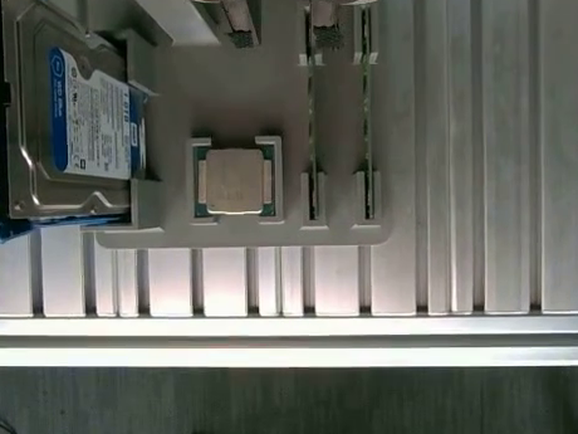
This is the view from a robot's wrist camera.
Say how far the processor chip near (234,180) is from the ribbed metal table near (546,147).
8.5 inches.
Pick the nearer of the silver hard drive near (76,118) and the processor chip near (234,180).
The silver hard drive.
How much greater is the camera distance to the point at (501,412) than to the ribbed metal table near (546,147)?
32.6 inches.
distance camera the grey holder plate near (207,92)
13.6 inches.
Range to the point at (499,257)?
13.3 inches.
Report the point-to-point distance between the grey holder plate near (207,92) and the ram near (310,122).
3.0 inches.
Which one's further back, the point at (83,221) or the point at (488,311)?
The point at (488,311).
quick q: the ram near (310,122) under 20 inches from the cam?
Yes.
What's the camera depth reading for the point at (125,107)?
12.4 inches.
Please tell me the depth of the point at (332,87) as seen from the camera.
13.3 inches.
